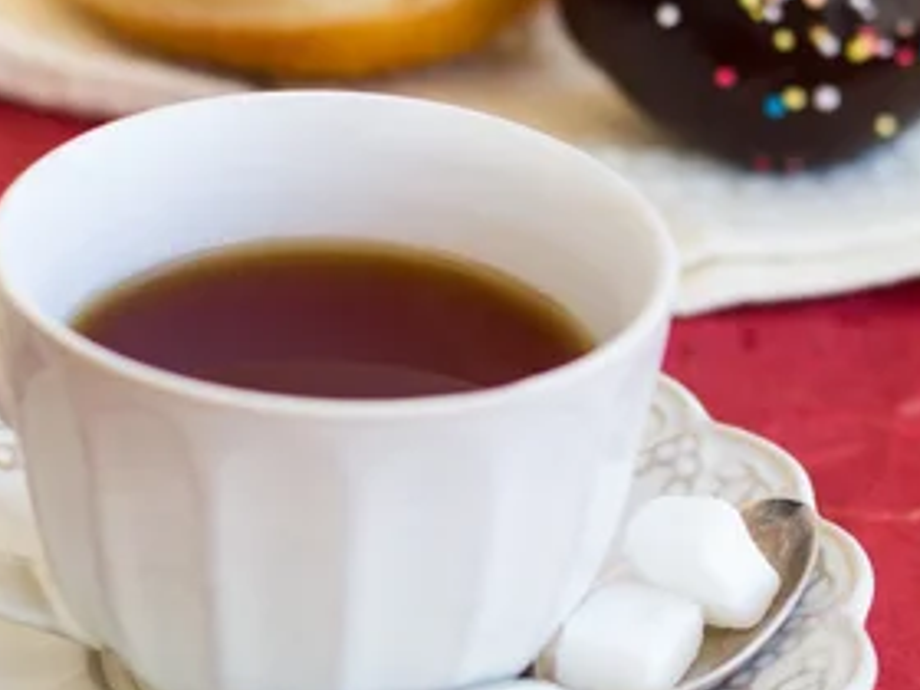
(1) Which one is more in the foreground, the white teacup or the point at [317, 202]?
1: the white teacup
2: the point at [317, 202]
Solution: 1
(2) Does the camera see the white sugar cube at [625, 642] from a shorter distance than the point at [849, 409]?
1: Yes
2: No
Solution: 1
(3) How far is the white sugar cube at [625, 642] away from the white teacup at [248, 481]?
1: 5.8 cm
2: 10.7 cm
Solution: 1
